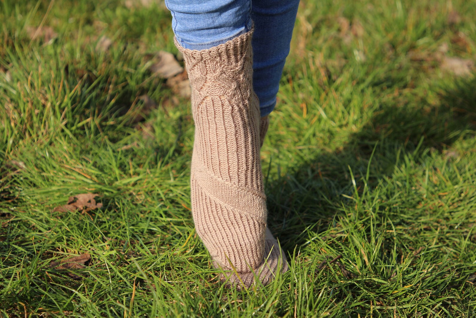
the beige wool sock near (229, 163) distance from lens: 757 mm.
the dry brown leaf near (80, 203) camera depth: 940 mm.
the beige wool sock near (229, 163) ↔ the point at (225, 61) distance: 134 mm.
the point at (225, 61) distance from lens: 699 mm.
measured depth of the point at (16, 123): 1040 mm.
viewer distance to the point at (382, 127): 1194 mm.
the point at (176, 151) depth estimate: 1128 mm.
